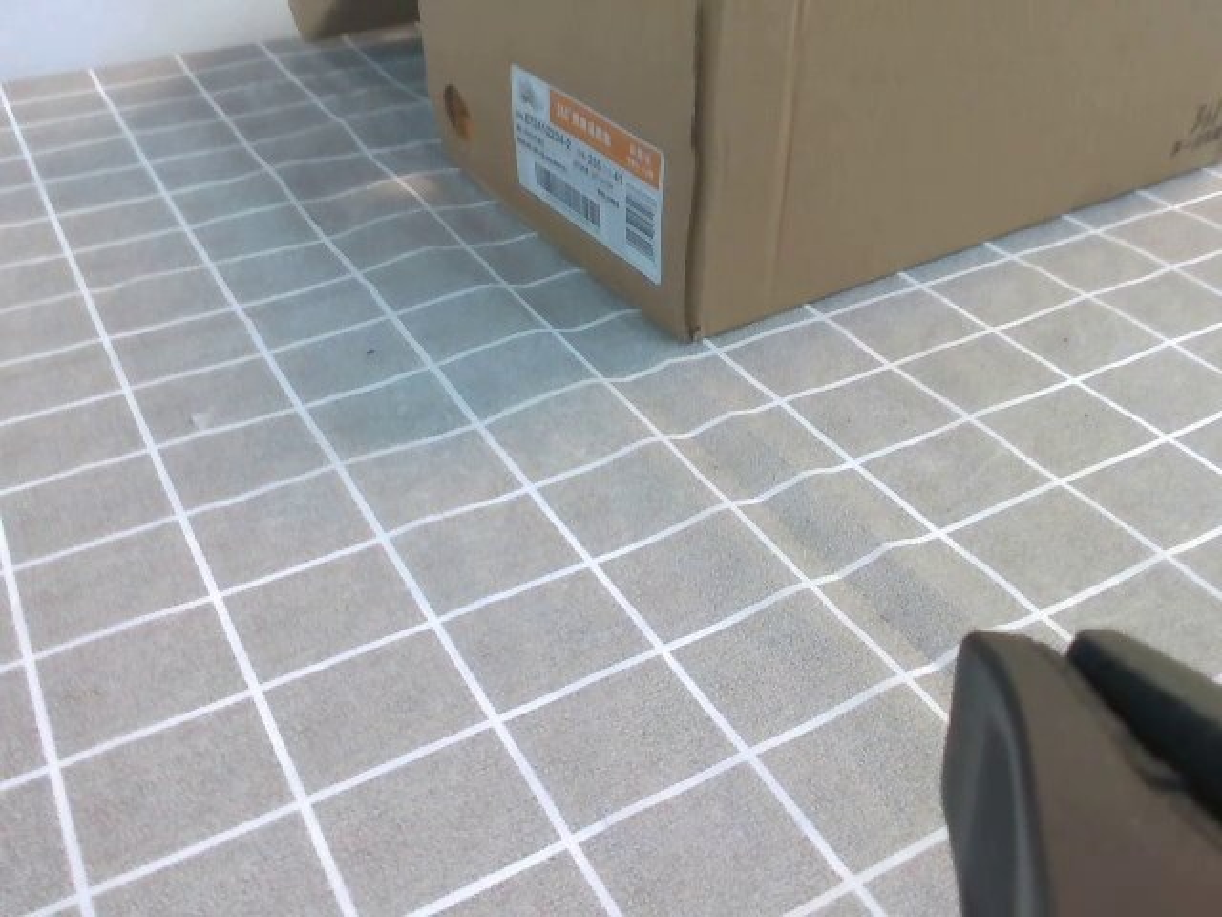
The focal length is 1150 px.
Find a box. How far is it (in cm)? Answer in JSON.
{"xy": [739, 161], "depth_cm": 38.0}
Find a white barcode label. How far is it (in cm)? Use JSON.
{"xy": [596, 172], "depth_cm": 43.3}
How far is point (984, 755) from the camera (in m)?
0.091
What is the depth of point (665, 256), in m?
0.412
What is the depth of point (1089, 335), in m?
0.430
